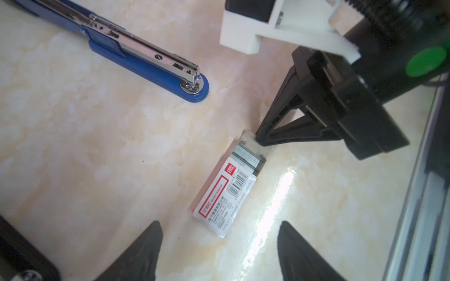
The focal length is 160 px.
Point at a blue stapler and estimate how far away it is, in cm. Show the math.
Position in the image: (163, 67)
Opposite edges: (105, 56), (121, 26)
Span in pixels = sqrt((121 - 105)**2 + (56 - 26)**2) = 34 px
Real span ~ 4.1 cm
Depth = focal length * real span / span in pixels = 160 * 4.1 / 34 = 19.3 cm
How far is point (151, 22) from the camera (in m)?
0.214
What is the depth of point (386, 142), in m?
0.099
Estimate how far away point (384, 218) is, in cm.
19.0
